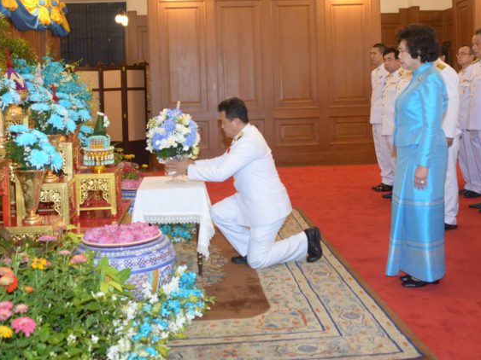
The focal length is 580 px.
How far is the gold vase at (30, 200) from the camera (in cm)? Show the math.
Edge pixels: (30, 170), (29, 225)
Physical size ≈ 38.4 cm
Size in the image = √((30 - 29)² + (225 - 170)²) = 55 px
Depth = focal length × physical size / size in the image = 580 × 38.4 / 55 = 404.9 cm
